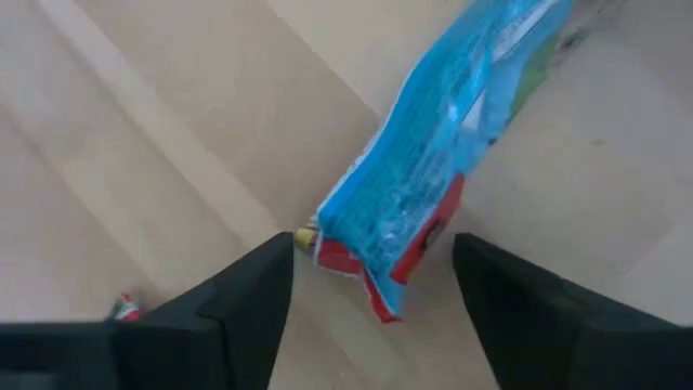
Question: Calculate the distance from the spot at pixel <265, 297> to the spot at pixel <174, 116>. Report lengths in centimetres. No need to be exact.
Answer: Looks like 7cm.

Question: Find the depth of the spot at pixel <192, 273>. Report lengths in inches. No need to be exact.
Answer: I'd say 4in.

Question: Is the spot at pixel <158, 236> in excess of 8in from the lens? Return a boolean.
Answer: False

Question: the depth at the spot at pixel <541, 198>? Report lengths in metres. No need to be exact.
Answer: About 0.10m from the camera.

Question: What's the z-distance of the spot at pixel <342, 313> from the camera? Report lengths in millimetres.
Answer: The depth is 107mm.

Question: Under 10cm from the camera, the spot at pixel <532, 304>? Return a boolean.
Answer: True

